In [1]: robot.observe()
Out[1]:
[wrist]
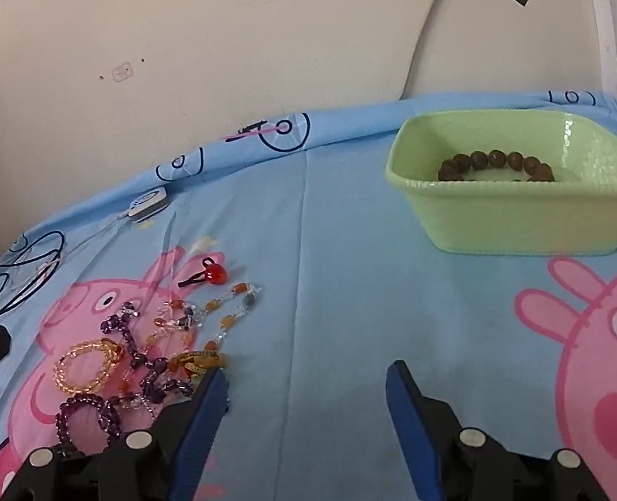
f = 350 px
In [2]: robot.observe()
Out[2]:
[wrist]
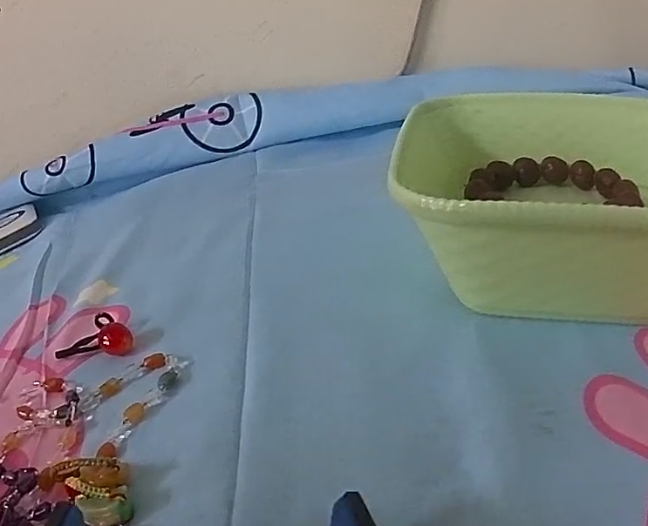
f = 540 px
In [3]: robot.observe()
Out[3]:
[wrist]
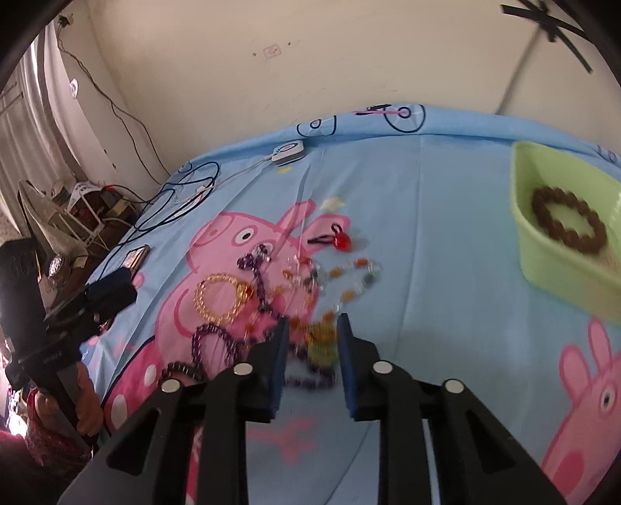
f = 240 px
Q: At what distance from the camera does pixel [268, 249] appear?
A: 22.9 cm
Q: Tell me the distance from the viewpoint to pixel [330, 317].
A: 15.6 cm
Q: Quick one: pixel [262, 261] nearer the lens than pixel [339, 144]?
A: Yep
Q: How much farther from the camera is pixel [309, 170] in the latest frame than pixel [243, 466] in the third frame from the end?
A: 20.2 cm
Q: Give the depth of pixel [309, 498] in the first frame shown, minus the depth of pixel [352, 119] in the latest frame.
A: -23.2 cm
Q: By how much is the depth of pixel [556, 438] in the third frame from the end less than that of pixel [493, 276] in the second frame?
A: 9.4 cm
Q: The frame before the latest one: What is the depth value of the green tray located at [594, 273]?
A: 17.0 cm
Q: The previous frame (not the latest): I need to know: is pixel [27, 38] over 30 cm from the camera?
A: Yep
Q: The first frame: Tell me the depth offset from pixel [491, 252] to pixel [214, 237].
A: 11.8 cm
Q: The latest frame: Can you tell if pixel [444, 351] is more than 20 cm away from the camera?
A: Nope
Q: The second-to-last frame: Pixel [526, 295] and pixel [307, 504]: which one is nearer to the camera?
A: Pixel [307, 504]
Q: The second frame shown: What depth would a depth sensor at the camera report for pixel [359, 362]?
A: 19.2 cm
